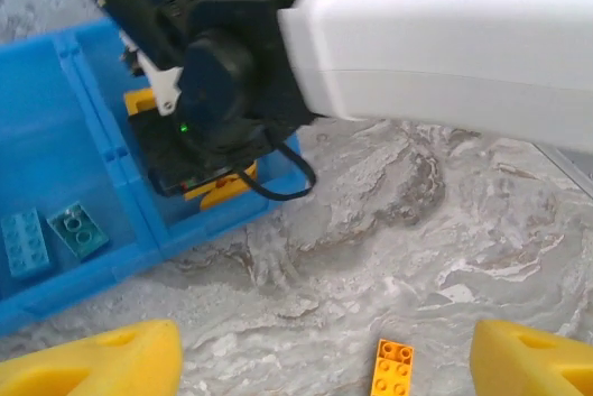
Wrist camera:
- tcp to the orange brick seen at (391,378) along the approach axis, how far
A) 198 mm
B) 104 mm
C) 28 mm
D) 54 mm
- A
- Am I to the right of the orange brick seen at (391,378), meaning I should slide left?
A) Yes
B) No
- B
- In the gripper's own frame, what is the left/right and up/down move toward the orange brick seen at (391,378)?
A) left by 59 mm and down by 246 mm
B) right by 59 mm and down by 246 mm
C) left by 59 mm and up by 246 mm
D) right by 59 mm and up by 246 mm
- B
